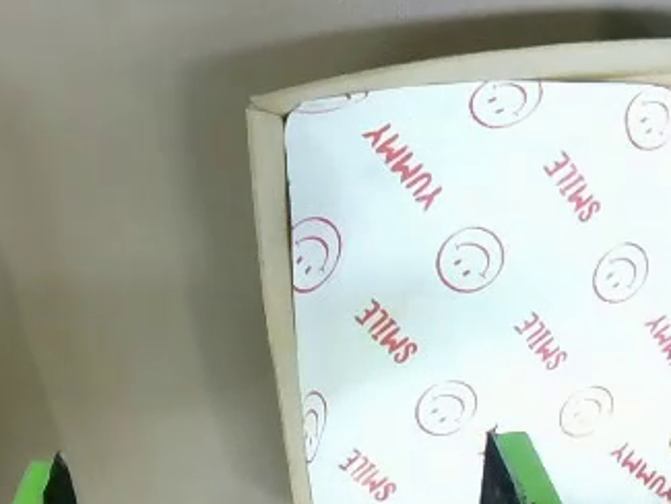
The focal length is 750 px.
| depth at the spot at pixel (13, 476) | 19.3cm. |
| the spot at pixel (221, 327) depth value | 18.5cm. |
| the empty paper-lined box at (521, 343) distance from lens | 19.9cm. |
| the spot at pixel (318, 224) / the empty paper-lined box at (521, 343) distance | 6.7cm. |
